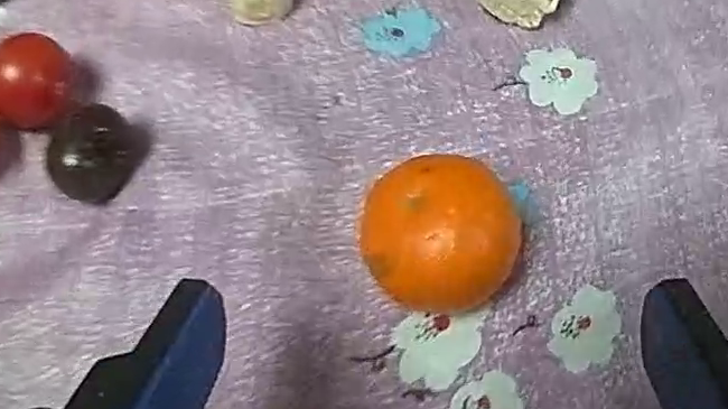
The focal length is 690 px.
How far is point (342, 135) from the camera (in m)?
0.180
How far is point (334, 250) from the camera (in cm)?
16.0
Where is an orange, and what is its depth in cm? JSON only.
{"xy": [438, 232], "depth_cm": 13.3}
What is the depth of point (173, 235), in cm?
16.3
